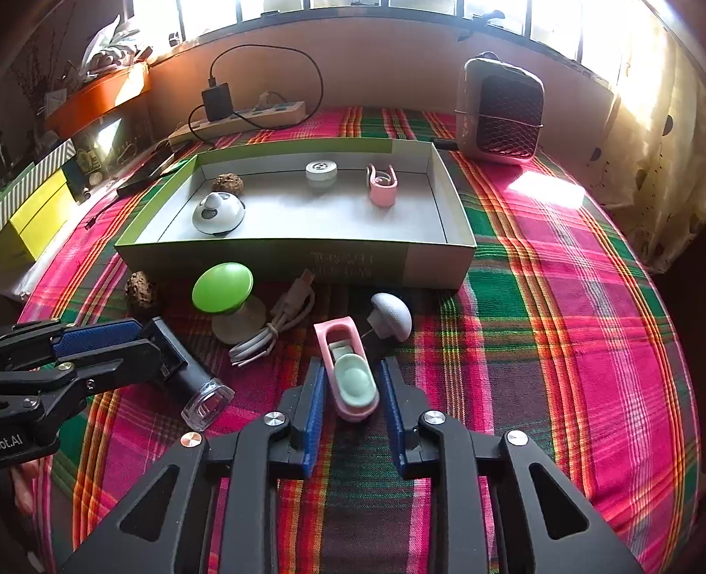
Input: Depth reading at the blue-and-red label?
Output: The camera can't see the blue-and-red label from here.
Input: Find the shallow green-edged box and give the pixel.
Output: column 280, row 255
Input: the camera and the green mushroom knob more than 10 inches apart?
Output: no
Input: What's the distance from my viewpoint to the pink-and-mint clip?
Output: roughly 4.1 inches
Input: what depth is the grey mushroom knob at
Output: roughly 4.9 inches
